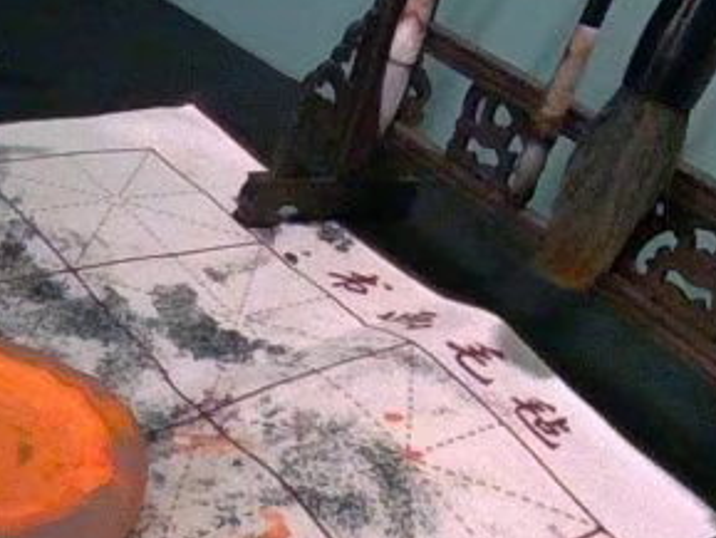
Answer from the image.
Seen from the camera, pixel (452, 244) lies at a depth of 49.7 centimetres.
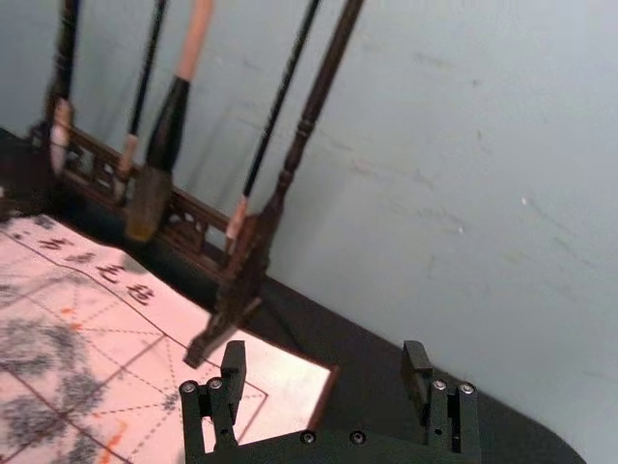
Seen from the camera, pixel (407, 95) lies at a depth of 36.8 centimetres.
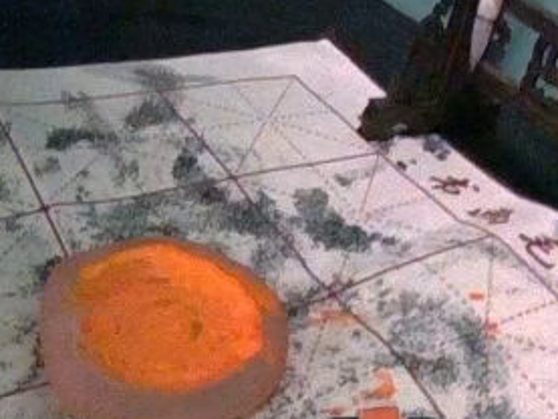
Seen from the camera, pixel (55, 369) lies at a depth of 28.8 centimetres.
